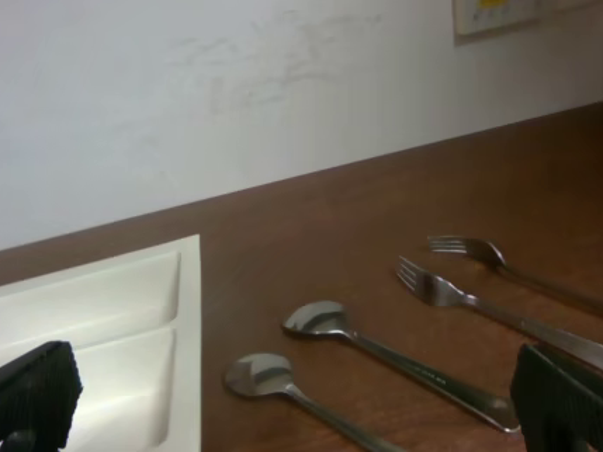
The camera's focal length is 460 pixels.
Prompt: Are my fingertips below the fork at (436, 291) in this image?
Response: Yes.

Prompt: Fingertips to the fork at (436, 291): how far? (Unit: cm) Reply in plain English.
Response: Straight-line range from the fingertips to the fork at (436, 291): 30 cm.

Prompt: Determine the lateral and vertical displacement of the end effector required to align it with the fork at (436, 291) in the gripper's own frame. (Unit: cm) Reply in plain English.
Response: The in-plane displacement from the gripper axis to the fork at (436, 291) amounts to 12 cm right and 15 cm down.

